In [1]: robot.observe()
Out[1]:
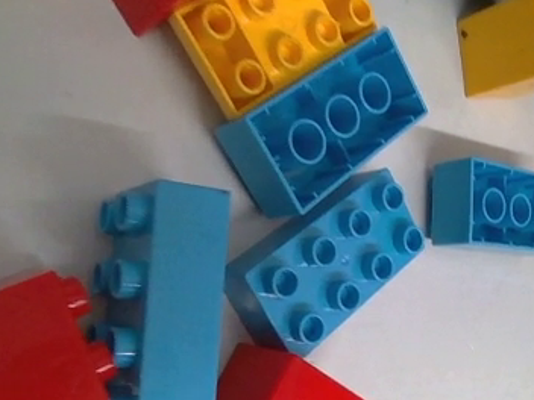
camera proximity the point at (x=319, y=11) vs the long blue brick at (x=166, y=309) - The long blue brick at (x=166, y=309).
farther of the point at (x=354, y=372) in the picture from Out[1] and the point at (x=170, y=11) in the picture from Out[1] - The point at (x=354, y=372) in the picture from Out[1].
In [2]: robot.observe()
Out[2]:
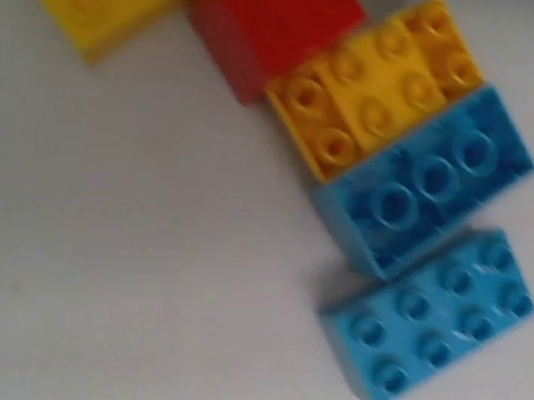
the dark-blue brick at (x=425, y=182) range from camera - 7.0 in.
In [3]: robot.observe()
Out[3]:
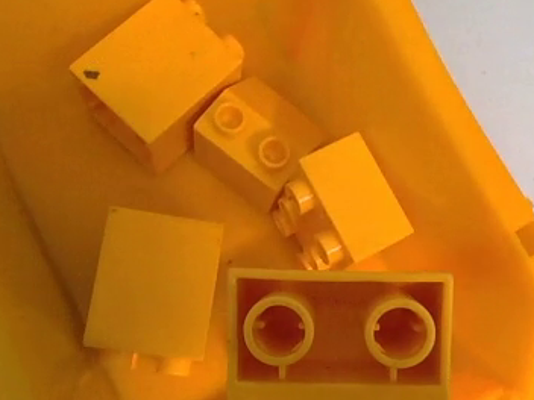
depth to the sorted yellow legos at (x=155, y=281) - 6.5 in.
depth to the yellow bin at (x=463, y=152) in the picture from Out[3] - 5.4 in.
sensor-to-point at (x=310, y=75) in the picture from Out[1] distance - 6.9 in.
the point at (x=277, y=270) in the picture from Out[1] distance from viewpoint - 6.5 in.
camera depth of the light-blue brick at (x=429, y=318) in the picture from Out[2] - 6.9 in.
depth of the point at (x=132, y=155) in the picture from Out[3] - 7.9 in.
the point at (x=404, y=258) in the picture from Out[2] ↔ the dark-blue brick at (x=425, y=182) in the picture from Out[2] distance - 1.0 in.
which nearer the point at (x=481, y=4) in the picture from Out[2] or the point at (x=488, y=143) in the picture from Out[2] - The point at (x=488, y=143) in the picture from Out[2].
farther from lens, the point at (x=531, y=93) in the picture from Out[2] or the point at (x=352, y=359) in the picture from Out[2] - The point at (x=531, y=93) in the picture from Out[2].
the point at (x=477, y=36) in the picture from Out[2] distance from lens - 8.2 in.
